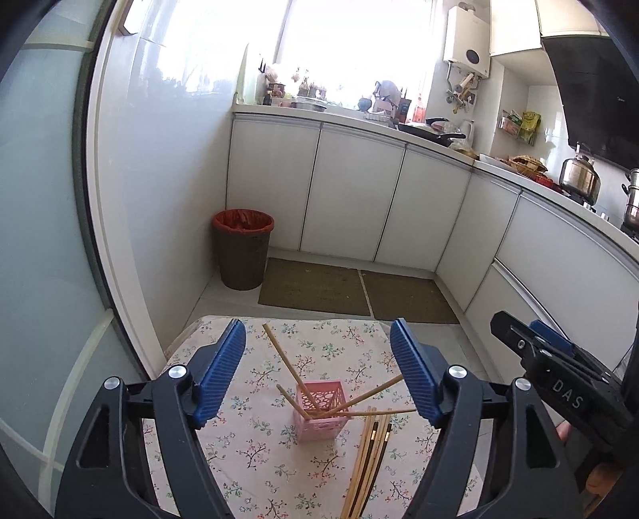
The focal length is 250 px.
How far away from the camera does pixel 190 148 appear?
63.3 cm

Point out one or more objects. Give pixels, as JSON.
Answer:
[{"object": "window", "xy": [352, 44]}, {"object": "cluttered counter", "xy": [360, 116]}, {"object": "range hood", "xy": [599, 88]}, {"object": "kettle", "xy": [579, 176]}]

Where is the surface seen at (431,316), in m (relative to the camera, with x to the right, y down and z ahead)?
(0.554, 0.274, 1.108)

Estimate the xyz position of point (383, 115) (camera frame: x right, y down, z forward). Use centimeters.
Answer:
(39.4, -89.0, 128.7)

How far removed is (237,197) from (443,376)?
116.8 centimetres

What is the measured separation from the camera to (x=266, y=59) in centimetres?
106.8

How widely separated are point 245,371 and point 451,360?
84.6cm

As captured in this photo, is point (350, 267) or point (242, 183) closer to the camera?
point (242, 183)

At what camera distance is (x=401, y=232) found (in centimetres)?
122.0

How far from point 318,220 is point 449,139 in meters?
0.840

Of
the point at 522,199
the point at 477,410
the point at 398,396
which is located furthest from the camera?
the point at 522,199

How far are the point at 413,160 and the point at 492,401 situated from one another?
115.7 cm

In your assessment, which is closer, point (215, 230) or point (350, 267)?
point (215, 230)

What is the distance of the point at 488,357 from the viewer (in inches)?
31.97

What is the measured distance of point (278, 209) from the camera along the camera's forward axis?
3.758ft

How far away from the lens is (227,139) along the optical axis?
3.051 ft

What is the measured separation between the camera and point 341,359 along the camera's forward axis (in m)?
0.508

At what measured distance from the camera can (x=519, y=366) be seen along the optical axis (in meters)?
0.613
